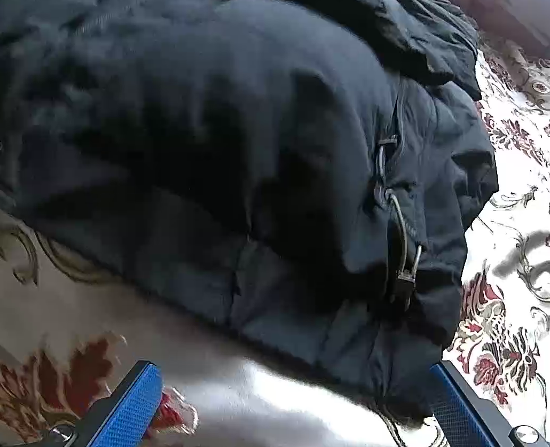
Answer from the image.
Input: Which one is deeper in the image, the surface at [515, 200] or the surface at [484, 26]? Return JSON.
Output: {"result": "surface at [484, 26]"}
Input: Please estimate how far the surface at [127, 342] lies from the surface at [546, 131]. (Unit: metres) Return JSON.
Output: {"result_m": 1.068}
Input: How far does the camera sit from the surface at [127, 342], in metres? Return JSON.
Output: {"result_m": 0.133}
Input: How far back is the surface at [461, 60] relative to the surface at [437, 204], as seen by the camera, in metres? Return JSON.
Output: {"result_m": 0.119}
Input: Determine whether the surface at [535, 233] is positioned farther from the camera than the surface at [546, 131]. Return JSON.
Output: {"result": false}
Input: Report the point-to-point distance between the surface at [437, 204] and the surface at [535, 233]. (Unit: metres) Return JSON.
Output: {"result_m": 0.302}
